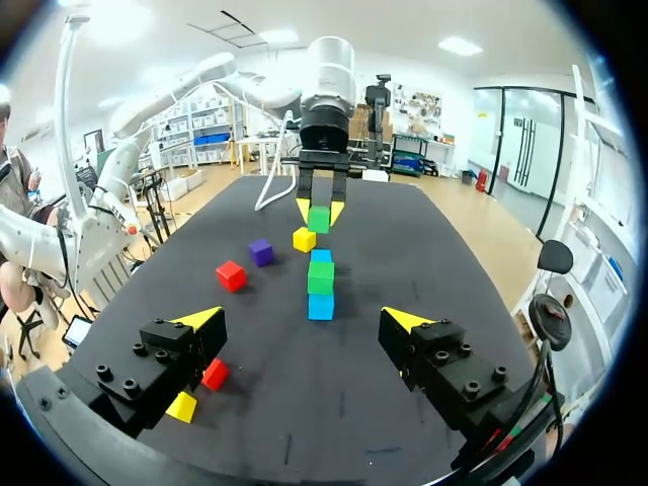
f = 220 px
### Of the spot at (269, 381) and the spot at (373, 231), is the latter farther from the camera?
Yes

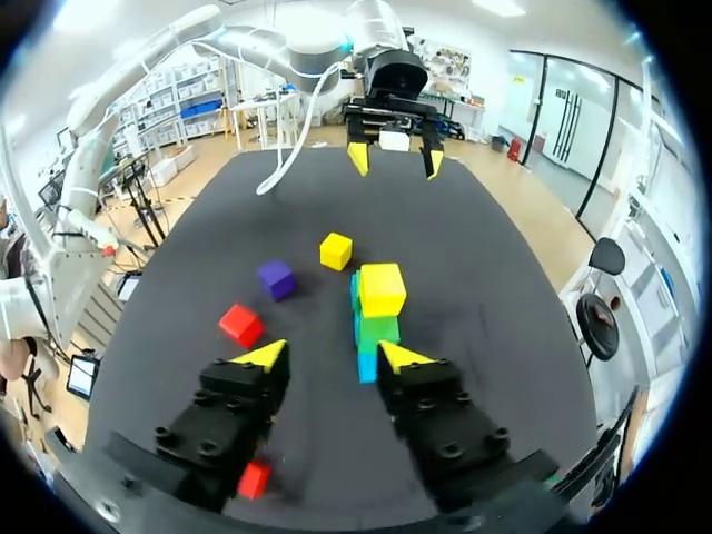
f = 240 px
### Of the spot at (361, 457) and the spot at (412, 375), is the latter farther from the camera?
No

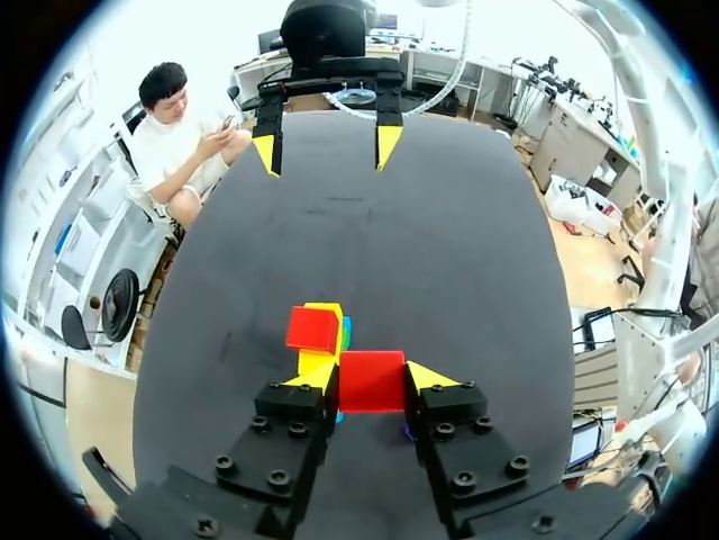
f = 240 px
### Of the spot at (248, 383) and the spot at (511, 99), is the latter farther from the camera?
Yes

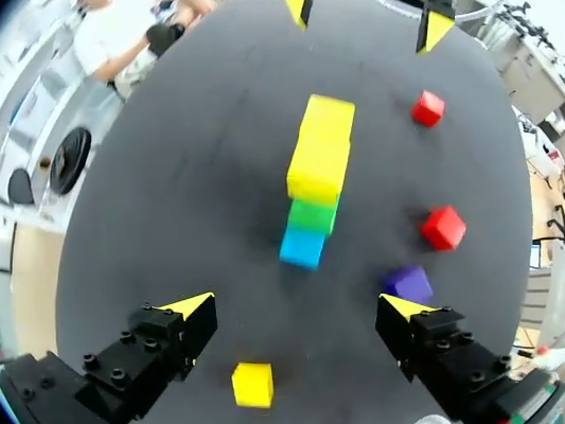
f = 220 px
### Of the spot at (216, 60) and the spot at (396, 250), is the latter farther from the camera?
No

